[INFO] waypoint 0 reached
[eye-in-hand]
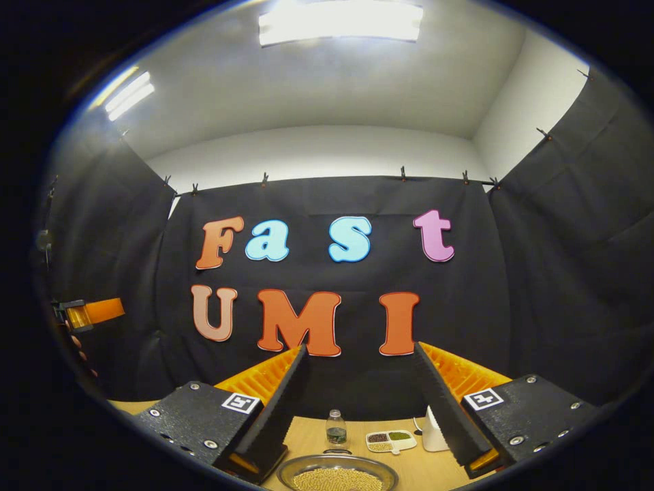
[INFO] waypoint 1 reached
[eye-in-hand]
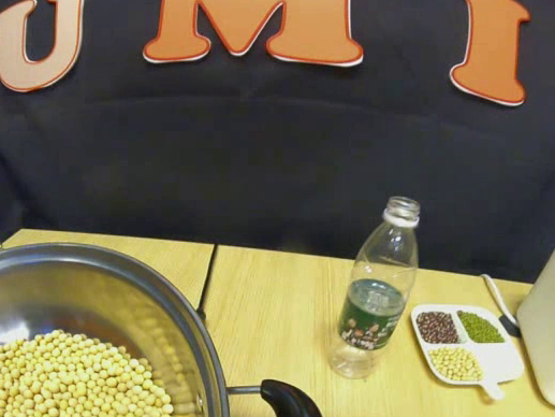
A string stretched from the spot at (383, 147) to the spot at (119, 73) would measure forty-nine centimetres.
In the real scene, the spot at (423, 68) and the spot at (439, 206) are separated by thirty centimetres, point to point.
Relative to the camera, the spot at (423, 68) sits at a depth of fifty-two centimetres.
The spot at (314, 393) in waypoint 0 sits seventy-four centimetres from the camera.
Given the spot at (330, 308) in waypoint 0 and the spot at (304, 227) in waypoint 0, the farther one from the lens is the spot at (304, 227) in waypoint 0.
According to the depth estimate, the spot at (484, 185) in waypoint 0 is ninety-five centimetres from the camera.
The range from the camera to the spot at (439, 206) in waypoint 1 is sixty-three centimetres.
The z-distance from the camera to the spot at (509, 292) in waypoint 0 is sixty-nine centimetres.
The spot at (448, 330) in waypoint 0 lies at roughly seventy-two centimetres from the camera.
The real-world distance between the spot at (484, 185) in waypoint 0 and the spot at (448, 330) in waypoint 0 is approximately ninety centimetres.
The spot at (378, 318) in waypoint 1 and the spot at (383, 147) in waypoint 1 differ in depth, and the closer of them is the spot at (378, 318) in waypoint 1.
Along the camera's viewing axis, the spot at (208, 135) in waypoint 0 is two hundred twenty-eight centimetres out.
